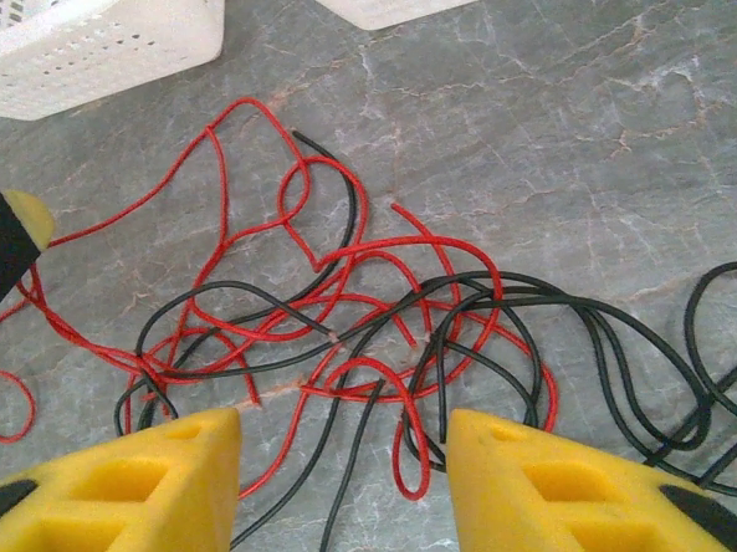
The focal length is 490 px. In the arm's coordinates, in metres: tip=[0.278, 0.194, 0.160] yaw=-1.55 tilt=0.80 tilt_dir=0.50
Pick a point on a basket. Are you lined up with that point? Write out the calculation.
Basket: at (47, 35)
Spot straight below the gripper: (479, 394)
Gap right in the picture: about -0.171 m
Gap up in the picture: about 0.165 m
Picture right, in the arm's axes = (cos(yaw), sin(yaw)) = (cos(-1.55), sin(-1.55)) = (0.021, -1.000)
Picture up, in the arm's axes = (-sin(yaw), cos(yaw)) = (1.000, 0.021)
Move = gap right * picture right + gap up * picture up = -0.171 * (0.021, -1.000) + 0.165 * (1.000, 0.021) = (0.161, 0.174) m
Goal = tip + move = (0.278, 0.194) + (0.161, 0.174) = (0.439, 0.368) m
Length of the move = sqrt(0.161^2 + 0.174^2) = 0.237 m
Lined up (within 0.02 m)? 0.237 >= 0.02, so no
